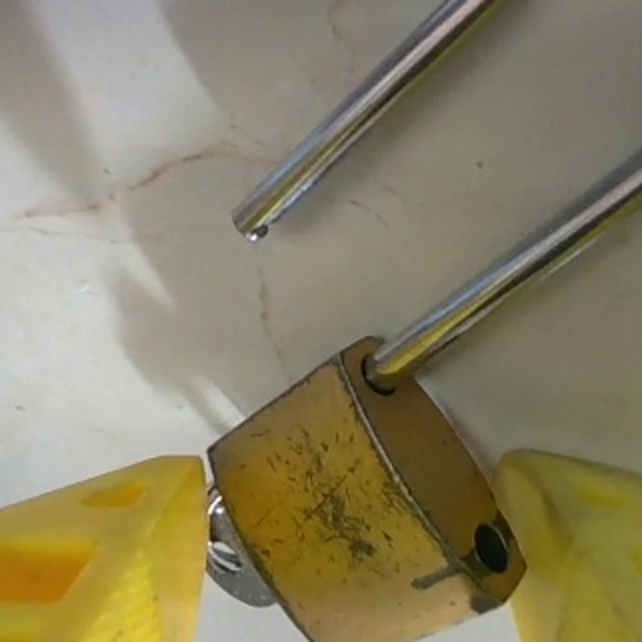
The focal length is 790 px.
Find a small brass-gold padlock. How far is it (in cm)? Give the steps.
Location: (361, 505)
Edge pixels: (284, 393), (441, 629)
Apparent size = sqrt((441 - 284)^2 + (629 - 393)^2) = 283 px
Real size ≈ 3.0 cm
Distance from the camera = focal length * real size / apparent size = 790 * 3.0 / 283 = 8.4 cm
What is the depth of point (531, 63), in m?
0.070
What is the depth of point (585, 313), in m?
0.078
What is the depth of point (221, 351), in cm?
10.1
